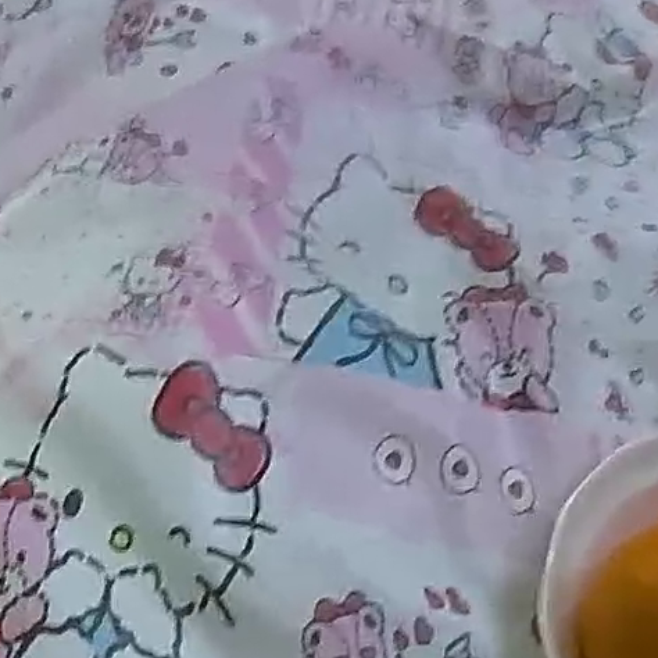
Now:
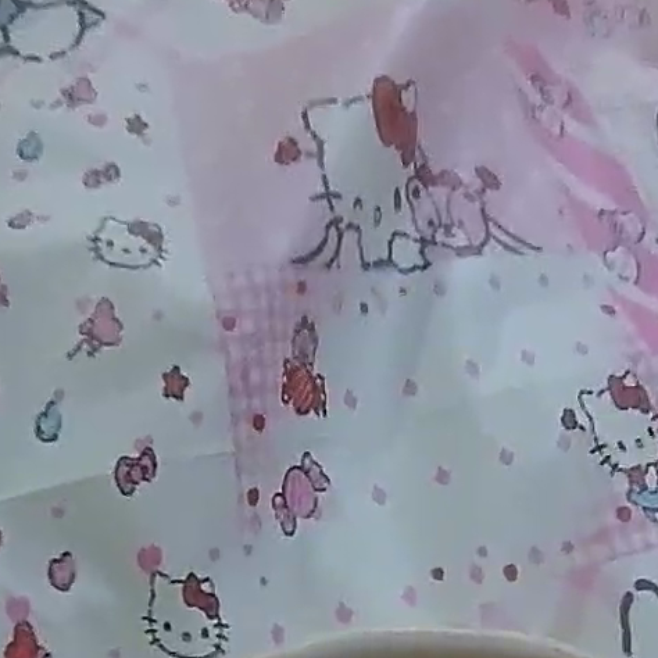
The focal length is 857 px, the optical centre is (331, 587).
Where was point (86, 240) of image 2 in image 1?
[656, 247]
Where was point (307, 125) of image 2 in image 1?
out of view
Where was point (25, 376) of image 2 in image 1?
[625, 292]
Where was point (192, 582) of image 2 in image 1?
out of view
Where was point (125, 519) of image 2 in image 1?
out of view
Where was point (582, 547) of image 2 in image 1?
out of view
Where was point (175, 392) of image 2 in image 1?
out of view
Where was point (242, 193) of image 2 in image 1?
out of view
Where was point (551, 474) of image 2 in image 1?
out of view
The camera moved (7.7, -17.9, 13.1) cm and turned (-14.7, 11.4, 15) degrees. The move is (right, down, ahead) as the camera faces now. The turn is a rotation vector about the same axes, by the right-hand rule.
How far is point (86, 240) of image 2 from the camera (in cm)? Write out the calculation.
Same point in image 1: (656, 247)
Lens distortion: too large to triangulate
Estimated depth ≈ 17.3 cm
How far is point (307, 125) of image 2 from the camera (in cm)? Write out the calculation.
Same point in image 1: out of view, so can't triangulate
Estimated depth ≈ 18.3 cm
